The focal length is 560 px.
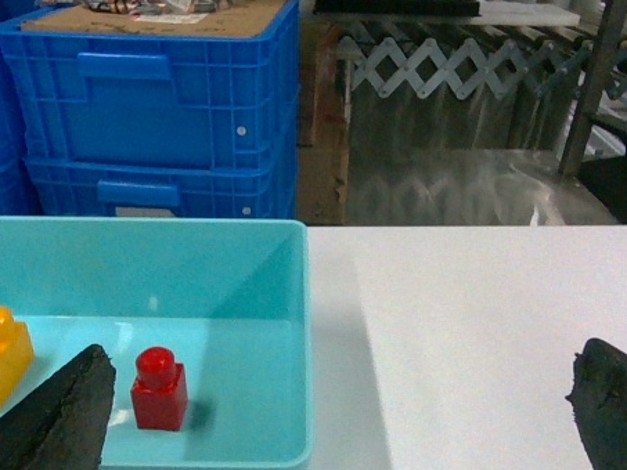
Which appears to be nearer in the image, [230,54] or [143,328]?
[143,328]

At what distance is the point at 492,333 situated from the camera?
1.662ft

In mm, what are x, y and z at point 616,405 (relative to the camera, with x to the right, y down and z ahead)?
(48, 27, 90)

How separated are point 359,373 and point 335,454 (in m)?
0.081

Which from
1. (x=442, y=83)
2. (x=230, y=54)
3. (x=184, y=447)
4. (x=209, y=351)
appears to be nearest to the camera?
(x=184, y=447)

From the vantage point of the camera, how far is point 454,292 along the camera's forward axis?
21.99 inches

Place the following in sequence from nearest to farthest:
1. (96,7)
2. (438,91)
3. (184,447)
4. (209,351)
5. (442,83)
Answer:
1. (184,447)
2. (209,351)
3. (96,7)
4. (442,83)
5. (438,91)

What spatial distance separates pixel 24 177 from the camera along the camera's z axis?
2.298 feet

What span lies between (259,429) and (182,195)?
368 millimetres

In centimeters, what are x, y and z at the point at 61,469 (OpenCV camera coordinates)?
(-3.6, 3.3, 7.8)

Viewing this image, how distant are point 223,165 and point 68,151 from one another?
19.5 cm

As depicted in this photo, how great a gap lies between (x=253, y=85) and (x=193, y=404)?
365mm

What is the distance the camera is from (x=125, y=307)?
1.601ft

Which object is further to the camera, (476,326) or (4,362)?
(476,326)

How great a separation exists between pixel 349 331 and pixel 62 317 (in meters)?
0.256

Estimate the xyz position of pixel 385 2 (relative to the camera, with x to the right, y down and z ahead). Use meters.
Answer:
(0.207, -0.677, 1.615)

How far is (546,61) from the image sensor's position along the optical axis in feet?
5.180

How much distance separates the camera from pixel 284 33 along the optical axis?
0.749m

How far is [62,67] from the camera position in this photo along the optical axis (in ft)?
2.040

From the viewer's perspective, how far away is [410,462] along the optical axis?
0.383 m

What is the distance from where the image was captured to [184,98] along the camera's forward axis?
63.2 cm

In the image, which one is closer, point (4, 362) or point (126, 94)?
point (4, 362)

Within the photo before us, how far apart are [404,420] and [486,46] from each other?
136.8 centimetres
